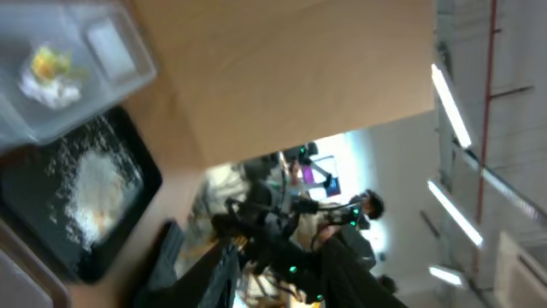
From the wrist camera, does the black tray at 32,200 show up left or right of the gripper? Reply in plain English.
To line up with the black tray at 32,200, the gripper must shift left.
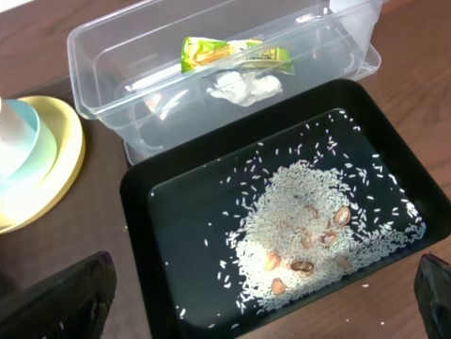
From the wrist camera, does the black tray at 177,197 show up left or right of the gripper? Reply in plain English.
To line up with the black tray at 177,197, the gripper must shift left.
